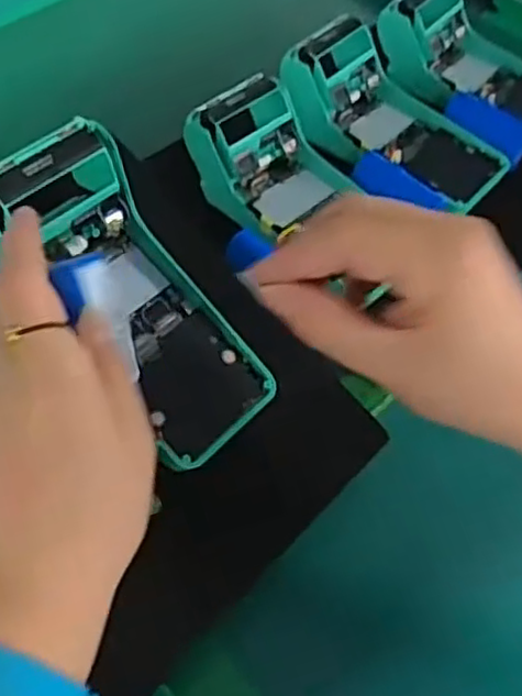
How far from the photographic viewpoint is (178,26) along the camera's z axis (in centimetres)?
73.8

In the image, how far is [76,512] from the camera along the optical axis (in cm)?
24.8

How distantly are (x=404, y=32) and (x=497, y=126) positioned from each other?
103 millimetres

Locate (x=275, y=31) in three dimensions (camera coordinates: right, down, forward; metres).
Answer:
(0.013, -0.339, 0.792)

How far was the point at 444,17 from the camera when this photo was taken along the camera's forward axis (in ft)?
1.973

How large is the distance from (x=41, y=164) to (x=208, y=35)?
49.4 centimetres

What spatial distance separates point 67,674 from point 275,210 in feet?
1.156

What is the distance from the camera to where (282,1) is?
787mm

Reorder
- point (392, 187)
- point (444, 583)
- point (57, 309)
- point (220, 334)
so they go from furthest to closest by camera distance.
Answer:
1. point (392, 187)
2. point (444, 583)
3. point (220, 334)
4. point (57, 309)

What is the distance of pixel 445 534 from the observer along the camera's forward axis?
0.437m

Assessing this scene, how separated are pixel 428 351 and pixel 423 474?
0.627ft

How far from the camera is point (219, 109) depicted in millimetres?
481

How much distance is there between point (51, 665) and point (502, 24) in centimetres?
68.4

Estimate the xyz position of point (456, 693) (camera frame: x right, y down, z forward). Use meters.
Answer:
(0.103, 0.184, 0.398)

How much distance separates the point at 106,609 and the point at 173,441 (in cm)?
10.9

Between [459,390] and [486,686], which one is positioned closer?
[459,390]

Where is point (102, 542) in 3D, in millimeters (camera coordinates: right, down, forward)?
(-56, 69, 254)

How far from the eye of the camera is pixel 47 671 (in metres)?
0.230

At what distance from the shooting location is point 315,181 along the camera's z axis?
0.530 metres

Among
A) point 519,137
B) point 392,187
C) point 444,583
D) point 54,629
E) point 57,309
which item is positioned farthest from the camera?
point 519,137

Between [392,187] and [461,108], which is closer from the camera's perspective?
[392,187]

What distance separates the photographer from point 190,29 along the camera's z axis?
74.6cm

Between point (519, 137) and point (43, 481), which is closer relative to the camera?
point (43, 481)
